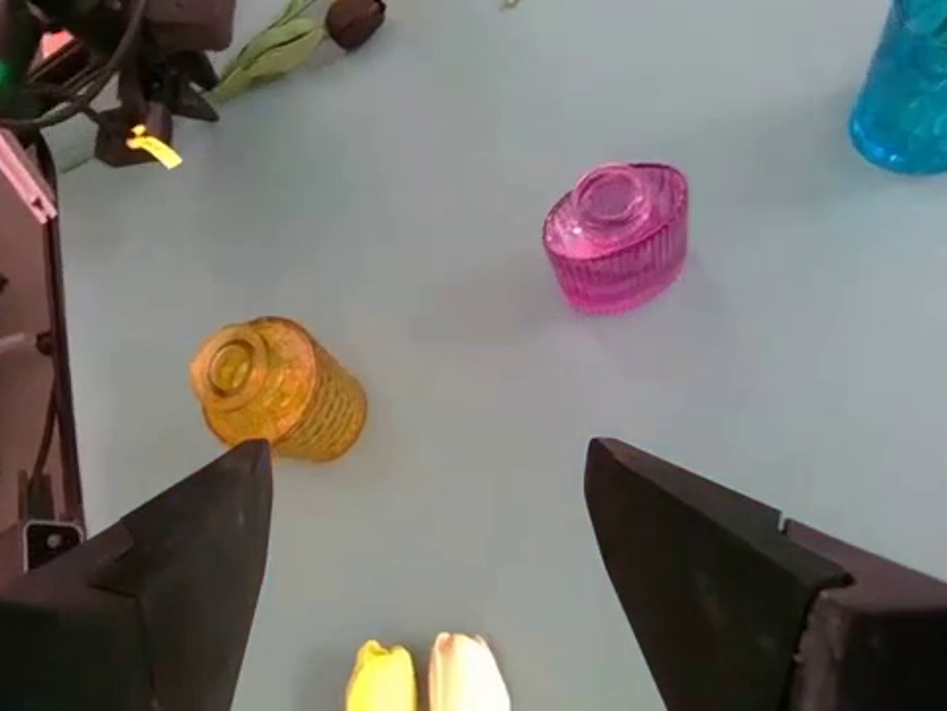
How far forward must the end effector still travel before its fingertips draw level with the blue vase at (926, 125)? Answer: About 0.206m.
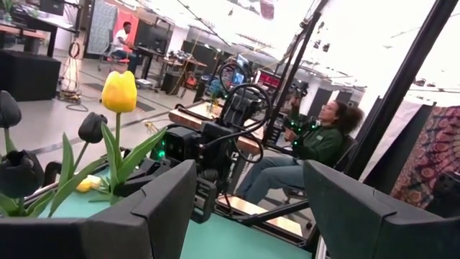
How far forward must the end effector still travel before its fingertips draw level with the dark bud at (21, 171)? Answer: About 0.081m.
